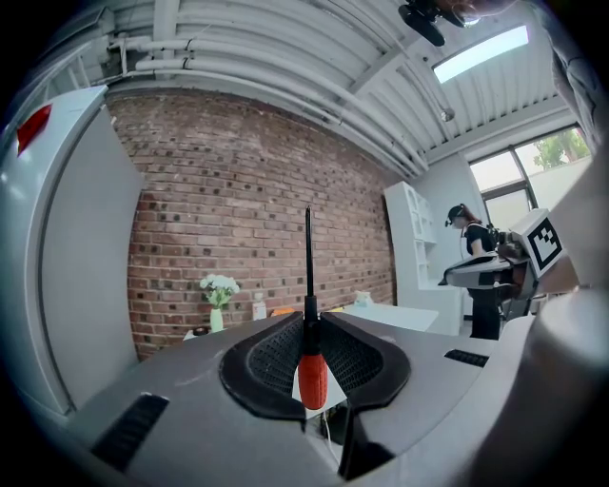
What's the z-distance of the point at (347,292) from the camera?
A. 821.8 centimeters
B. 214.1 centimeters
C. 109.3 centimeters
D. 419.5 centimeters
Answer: C
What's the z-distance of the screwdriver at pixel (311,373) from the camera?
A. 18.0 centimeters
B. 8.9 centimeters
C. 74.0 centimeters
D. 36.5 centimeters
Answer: B
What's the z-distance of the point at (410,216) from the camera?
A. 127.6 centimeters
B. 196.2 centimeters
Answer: A
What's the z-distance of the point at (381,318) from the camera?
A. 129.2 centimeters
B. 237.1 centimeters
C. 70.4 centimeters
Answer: C
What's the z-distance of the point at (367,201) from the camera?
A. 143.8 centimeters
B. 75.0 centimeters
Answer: A
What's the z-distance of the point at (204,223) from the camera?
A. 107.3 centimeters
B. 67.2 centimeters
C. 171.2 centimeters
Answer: B
